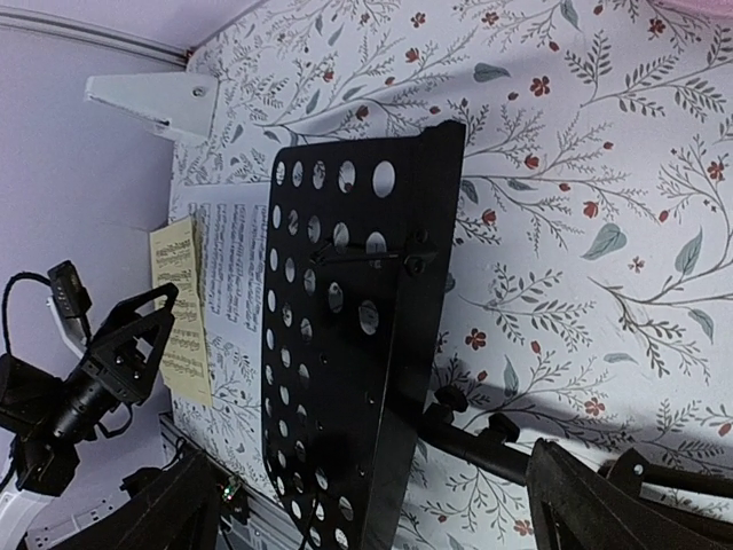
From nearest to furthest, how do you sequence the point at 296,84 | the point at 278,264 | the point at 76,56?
the point at 278,264 < the point at 296,84 < the point at 76,56

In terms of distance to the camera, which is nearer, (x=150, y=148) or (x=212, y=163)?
(x=212, y=163)

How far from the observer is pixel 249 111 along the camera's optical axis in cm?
47.5

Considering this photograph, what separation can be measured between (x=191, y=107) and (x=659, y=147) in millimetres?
574

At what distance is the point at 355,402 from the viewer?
261 mm

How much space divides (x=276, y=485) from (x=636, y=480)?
0.388 m

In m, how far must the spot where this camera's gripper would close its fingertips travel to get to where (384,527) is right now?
0.160

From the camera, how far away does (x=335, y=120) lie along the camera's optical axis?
0.378 m

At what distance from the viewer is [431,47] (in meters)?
0.307

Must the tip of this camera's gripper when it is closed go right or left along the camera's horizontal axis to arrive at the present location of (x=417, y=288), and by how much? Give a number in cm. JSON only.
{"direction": "right", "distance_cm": 2.1}

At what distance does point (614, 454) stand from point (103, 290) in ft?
2.528

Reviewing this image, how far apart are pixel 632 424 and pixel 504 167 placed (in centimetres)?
21.0

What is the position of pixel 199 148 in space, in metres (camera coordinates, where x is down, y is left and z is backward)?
(-0.197, 0.266, -0.559)

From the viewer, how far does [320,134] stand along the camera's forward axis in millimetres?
392

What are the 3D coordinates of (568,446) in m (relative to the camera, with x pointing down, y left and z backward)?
(0.127, -0.147, -0.242)

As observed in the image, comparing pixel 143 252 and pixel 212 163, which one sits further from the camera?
pixel 143 252

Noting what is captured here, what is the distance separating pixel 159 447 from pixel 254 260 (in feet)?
1.809

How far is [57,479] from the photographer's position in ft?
0.939

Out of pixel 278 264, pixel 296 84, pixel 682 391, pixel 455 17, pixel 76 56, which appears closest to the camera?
pixel 682 391

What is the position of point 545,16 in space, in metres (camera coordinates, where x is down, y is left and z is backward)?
(-0.203, -0.141, -0.241)

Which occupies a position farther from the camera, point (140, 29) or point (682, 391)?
point (140, 29)

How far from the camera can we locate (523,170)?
26.5cm

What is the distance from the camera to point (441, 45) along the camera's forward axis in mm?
301

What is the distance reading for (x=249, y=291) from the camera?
470 mm

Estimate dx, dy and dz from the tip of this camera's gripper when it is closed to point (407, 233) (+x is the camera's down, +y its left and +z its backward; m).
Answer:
(-0.069, -0.015, -0.072)

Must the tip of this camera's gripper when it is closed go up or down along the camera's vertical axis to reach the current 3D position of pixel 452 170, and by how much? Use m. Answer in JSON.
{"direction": "up", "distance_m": 0.100}

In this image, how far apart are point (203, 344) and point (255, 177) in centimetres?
26.7
